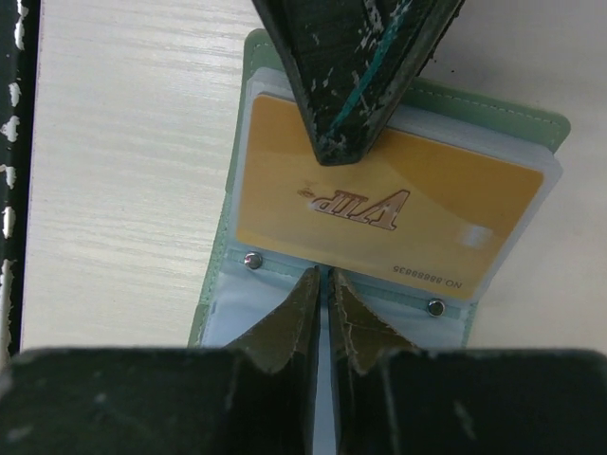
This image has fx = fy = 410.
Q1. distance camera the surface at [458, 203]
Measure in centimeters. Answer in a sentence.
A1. The z-distance from the camera to the surface at [458, 203] is 12.3 centimeters.

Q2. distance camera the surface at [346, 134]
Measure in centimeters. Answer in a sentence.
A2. The z-distance from the camera to the surface at [346, 134] is 10.1 centimeters.

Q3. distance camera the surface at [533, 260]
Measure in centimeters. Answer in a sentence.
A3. The z-distance from the camera to the surface at [533, 260] is 15.4 centimeters.

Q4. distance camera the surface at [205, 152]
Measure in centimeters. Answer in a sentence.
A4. The z-distance from the camera to the surface at [205, 152] is 15.3 centimeters.

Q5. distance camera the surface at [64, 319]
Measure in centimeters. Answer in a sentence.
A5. The z-distance from the camera to the surface at [64, 319] is 16.0 centimeters.

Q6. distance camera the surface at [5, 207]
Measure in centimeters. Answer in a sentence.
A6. The z-distance from the camera to the surface at [5, 207] is 15.6 centimeters.

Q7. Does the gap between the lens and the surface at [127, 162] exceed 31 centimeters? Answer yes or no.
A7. no

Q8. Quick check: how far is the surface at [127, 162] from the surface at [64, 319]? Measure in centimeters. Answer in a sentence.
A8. The estimated distance from the surface at [64, 319] to the surface at [127, 162] is 6.5 centimeters.

